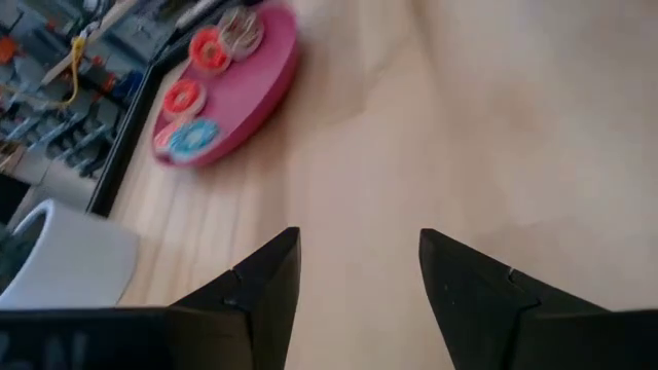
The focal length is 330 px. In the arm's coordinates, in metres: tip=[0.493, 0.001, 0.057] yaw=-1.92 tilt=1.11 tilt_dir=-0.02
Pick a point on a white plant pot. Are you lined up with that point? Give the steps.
White plant pot: pixel (74, 275)
Where the gripper would land if it went straight down: (425, 298)
Error right in the image ≈ -0.263 m
Error up in the image ≈ 0.053 m
Image right, in the arm's axes = (cos(yaw), sin(yaw)) = (cos(-1.92), sin(-1.92)) = (-0.342, -0.940)
Image up, in the arm's axes = (-sin(yaw), cos(yaw)) = (0.940, -0.342)
Move = error right × image right + error up × image up = -0.263 × (-0.342, -0.940) + 0.053 × (0.940, -0.342) = (0.140, 0.229) m
Target = tip + move = (0.493, 0.001) + (0.140, 0.229) = (0.633, 0.230) m
Length of the move = √(0.140² + 0.229²) = 0.268 m
Lined up (within 0.02 m)? 0.268 ≥ 0.02, so no
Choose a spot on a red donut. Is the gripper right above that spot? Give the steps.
Red donut: pixel (211, 60)
Where the gripper would land if it went straight down: (425, 298)
Error right in the image ≈ -0.181 m
Error up in the image ≈ 0.289 m
Image right, in the arm's axes = (cos(yaw), sin(yaw)) = (cos(-1.92), sin(-1.92)) = (-0.342, -0.940)
Image up, in the arm's axes = (-sin(yaw), cos(yaw)) = (0.940, -0.342)
Move = error right × image right + error up × image up = -0.181 × (-0.342, -0.940) + 0.289 × (0.940, -0.342) = (0.334, 0.071) m
Target = tip + move = (0.493, 0.001) + (0.334, 0.071) = (0.827, 0.072) m
Length of the move = √(0.334² + 0.071²) = 0.341 m
Lined up (within 0.02 m)? 0.341 ≥ 0.02, so no
